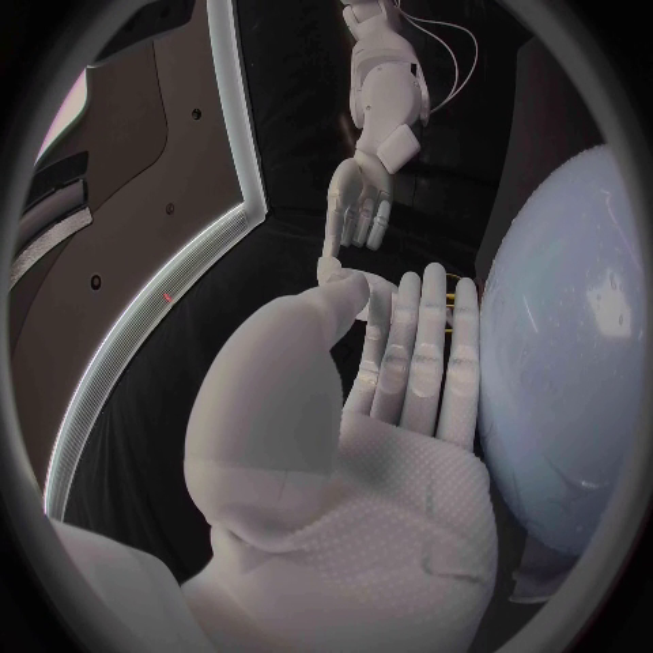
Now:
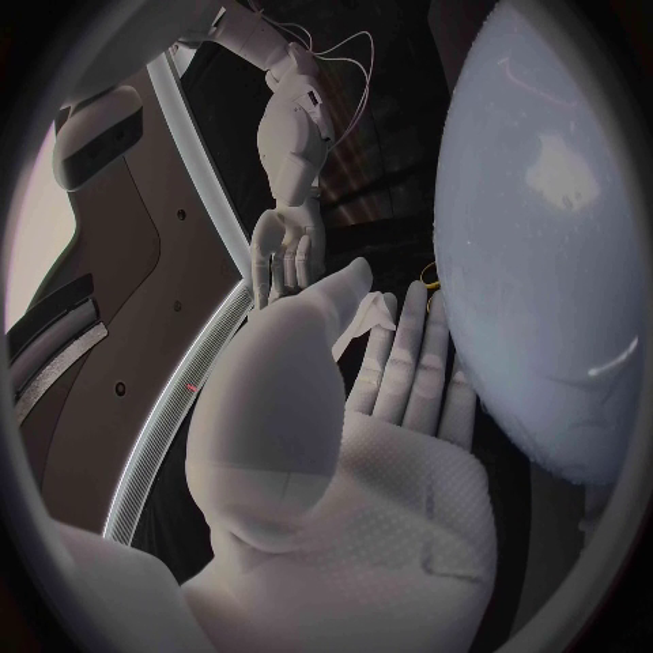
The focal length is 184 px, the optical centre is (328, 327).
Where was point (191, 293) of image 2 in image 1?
[187, 199]
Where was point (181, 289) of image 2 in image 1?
[178, 192]
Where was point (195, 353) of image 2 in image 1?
[178, 262]
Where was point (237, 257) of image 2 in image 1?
[243, 178]
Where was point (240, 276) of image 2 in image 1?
[241, 198]
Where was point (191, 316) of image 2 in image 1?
[181, 223]
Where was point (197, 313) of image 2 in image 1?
[189, 222]
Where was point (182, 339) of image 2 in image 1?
[168, 245]
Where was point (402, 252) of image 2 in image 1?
[409, 243]
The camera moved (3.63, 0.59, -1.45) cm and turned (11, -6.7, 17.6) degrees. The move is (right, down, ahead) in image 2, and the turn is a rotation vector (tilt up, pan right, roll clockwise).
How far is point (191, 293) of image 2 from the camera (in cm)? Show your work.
Match in image 1: (187, 199)
Lens distortion: too large to triangulate
Depth: about 108.5 cm
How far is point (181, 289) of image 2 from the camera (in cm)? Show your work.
Match in image 1: (178, 192)
Lens distortion: too large to triangulate
Depth: about 101.7 cm
